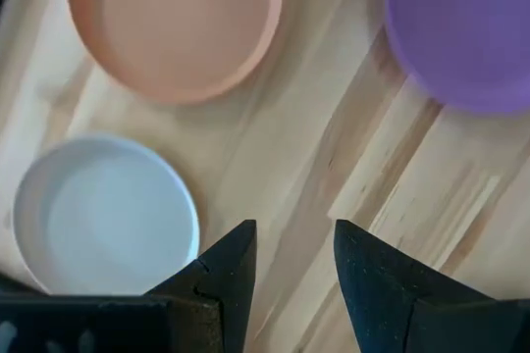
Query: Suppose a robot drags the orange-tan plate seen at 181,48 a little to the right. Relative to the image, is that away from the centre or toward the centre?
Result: toward the centre
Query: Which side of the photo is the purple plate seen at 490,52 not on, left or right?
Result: left
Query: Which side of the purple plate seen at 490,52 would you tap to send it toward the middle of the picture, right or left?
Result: right
